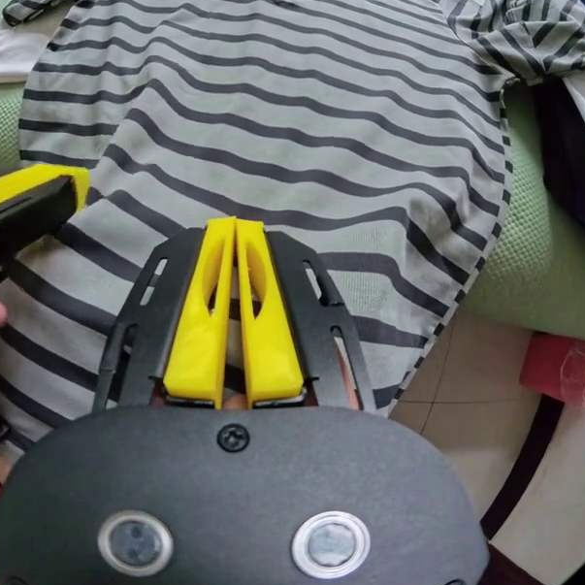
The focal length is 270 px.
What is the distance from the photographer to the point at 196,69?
0.519 ft

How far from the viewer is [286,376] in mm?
69

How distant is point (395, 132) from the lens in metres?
0.17

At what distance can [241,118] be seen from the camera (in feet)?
0.54

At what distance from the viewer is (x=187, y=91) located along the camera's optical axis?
0.16 meters

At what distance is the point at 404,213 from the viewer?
155 mm

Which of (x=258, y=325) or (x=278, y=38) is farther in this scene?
(x=278, y=38)

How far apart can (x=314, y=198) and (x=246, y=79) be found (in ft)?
0.37

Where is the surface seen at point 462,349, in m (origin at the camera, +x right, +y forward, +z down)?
(0.443, 0.651, 0.164)

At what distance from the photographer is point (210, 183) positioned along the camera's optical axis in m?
0.16

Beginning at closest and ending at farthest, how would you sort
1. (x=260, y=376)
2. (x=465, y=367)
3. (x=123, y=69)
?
(x=260, y=376), (x=123, y=69), (x=465, y=367)

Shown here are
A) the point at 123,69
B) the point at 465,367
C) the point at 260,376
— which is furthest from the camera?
the point at 465,367

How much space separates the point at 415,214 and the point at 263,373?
0.14 metres

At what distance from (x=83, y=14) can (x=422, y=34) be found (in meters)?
0.37

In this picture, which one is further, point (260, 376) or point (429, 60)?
point (429, 60)

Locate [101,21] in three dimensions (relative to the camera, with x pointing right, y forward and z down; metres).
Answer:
(-0.182, 0.130, -0.261)

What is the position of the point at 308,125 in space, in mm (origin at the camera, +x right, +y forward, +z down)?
(15, 169, -117)

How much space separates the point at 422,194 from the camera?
6.25 inches

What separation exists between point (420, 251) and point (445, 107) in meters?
0.13

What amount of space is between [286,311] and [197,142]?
0.491ft

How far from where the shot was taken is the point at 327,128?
0.560 ft

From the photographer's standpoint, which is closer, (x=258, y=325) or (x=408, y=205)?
(x=258, y=325)

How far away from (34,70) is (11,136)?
0.245ft
